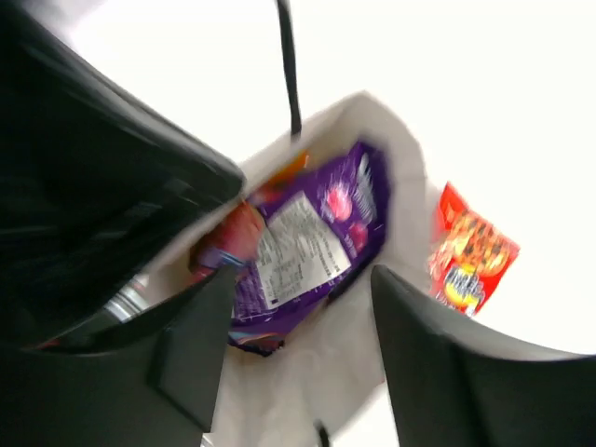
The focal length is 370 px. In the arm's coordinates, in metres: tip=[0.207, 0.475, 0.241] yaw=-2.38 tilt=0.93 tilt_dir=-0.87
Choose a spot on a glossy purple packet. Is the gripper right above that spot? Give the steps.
Glossy purple packet: pixel (326, 230)
Where the gripper would land: (293, 264)
Error right in the image ≈ 0.018 m
Error up in the image ≈ 0.020 m
Image right, in the arm's axes = (cos(yaw), sin(yaw)) = (cos(-2.38), sin(-2.38)) = (-0.724, -0.690)
Image up, in the arm's axes = (-sin(yaw), cos(yaw)) = (0.690, -0.724)
Move = error right × image right + error up × image up = 0.018 × (-0.724, -0.690) + 0.020 × (0.690, -0.724) = (0.001, -0.027) m
New position = tip + move = (0.207, 0.475) + (0.001, -0.027) = (0.208, 0.448) m
Distance to move = √(0.001² + (-0.027)²) = 0.027 m
Lined up (within 0.02 m)? 0.027 ≥ 0.02, so no
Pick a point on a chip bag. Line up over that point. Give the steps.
Chip bag: pixel (472, 256)
Where the gripper would land: (293, 264)
Error right in the image ≈ 0.177 m
Error up in the image ≈ 0.002 m
Image right, in the arm's axes = (cos(yaw), sin(yaw)) = (cos(-2.38), sin(-2.38)) = (-0.724, -0.690)
Image up, in the arm's axes = (-sin(yaw), cos(yaw)) = (0.690, -0.724)
Move = error right × image right + error up × image up = 0.177 × (-0.724, -0.690) + 0.002 × (0.690, -0.724) = (-0.127, -0.124) m
New position = tip + move = (0.207, 0.475) + (-0.127, -0.124) = (0.080, 0.351) m
Distance to move = √((-0.127)² + (-0.124)²) = 0.177 m
Lined up to begin with (within 0.02 m)? 0.177 ≥ 0.02, so no
